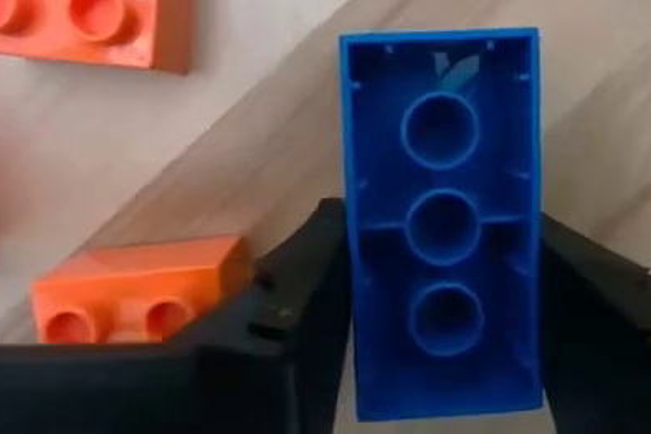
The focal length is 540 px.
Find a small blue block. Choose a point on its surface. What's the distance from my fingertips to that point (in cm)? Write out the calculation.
Where the fingertips would meet: pixel (427, 237), depth ≈ 11.0 cm
Small blue block: pixel (437, 86), depth ≈ 9.5 cm
Ahead = object depth − fingertip depth = 9.5 − 11.0 = -1.5 cm
Right of the fingertips ≈ 0.0 cm
Down from the fingertips ≈ -2.9 cm
Straight-line distance = √(ahead² + right² + down²) = √((-1.5)² + 0.0² + (-2.9)²) = 3.3 cm
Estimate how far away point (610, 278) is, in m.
0.07
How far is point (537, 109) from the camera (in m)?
0.09
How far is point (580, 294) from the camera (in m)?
0.07
